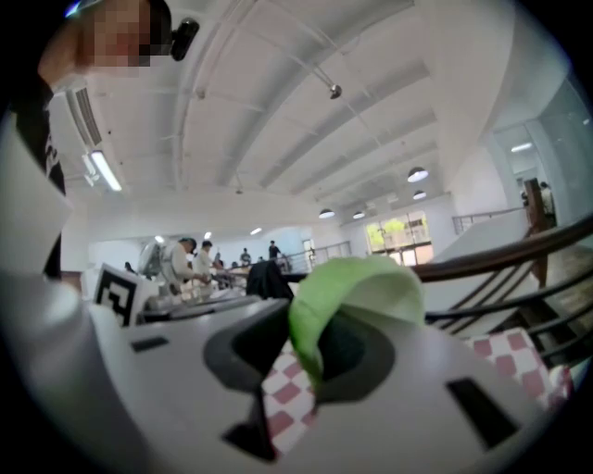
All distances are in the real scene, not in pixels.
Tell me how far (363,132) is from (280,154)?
2.368m

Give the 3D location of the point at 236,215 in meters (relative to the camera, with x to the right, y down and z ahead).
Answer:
(-2.091, -0.627, 4.370)

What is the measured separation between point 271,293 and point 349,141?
4.296 meters

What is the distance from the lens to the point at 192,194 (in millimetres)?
3554

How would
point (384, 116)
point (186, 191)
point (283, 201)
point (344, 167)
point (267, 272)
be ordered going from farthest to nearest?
1. point (283, 201)
2. point (344, 167)
3. point (186, 191)
4. point (384, 116)
5. point (267, 272)

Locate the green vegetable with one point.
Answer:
(361, 282)

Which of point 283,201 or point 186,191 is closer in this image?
point 186,191

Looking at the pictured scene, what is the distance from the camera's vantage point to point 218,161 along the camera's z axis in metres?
3.088

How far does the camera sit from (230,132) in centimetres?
239.0

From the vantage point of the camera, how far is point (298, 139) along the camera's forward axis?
3.176 meters

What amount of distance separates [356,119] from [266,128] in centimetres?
211.9

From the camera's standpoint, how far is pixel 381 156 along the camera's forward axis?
3.938 meters

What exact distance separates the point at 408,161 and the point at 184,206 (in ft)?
24.799

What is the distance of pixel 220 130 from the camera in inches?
88.21

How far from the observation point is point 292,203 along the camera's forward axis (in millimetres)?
5671

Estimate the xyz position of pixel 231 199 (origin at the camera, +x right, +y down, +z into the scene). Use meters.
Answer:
(-2.271, -1.147, 4.275)

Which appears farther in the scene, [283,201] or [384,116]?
[283,201]

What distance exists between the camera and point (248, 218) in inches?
181.43
